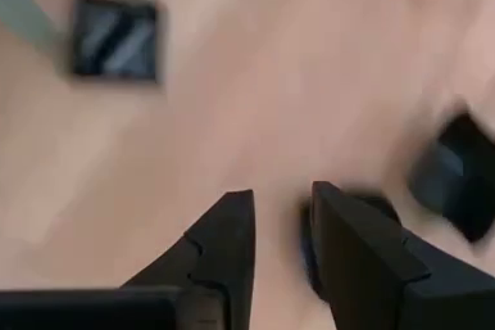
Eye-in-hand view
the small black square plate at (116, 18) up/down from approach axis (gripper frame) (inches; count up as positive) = 1.0
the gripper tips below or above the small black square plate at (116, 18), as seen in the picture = below
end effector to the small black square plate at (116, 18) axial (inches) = 7.9
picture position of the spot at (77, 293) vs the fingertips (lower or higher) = lower
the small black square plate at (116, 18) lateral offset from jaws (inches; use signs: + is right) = -3.9
